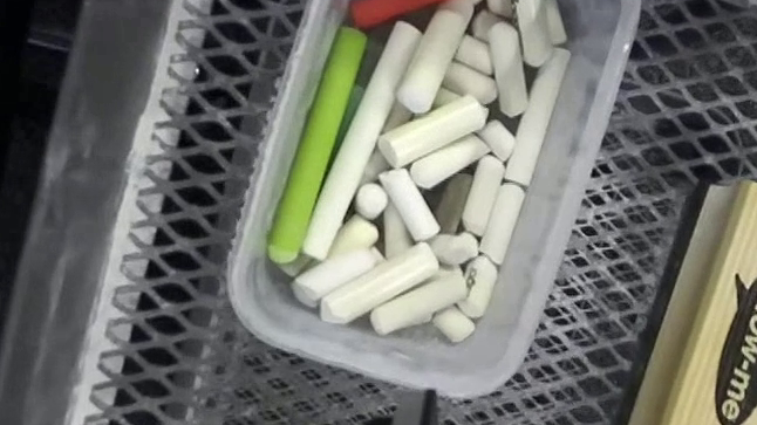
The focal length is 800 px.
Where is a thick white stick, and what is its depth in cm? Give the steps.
Pixel: (347, 169)
Edge pixels: (312, 257), (407, 24)
Apparent span = √((407 - 312)² + (257 - 24)²) = 252 px
True span ≈ 7.9 cm
Depth = focal length · true span / apparent span = 800 · 7.9 / 252 = 25.1 cm
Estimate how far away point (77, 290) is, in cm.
24.0
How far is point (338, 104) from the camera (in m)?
0.250
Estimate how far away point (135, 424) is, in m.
0.267
